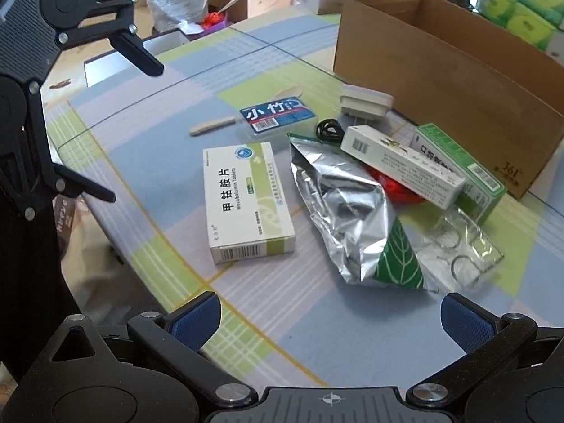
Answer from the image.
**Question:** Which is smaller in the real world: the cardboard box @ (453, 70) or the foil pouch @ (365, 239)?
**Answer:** The foil pouch

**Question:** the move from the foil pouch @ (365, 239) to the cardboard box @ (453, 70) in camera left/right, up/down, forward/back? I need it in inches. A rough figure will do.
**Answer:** Right by 5 inches; up by 7 inches; forward by 3 inches

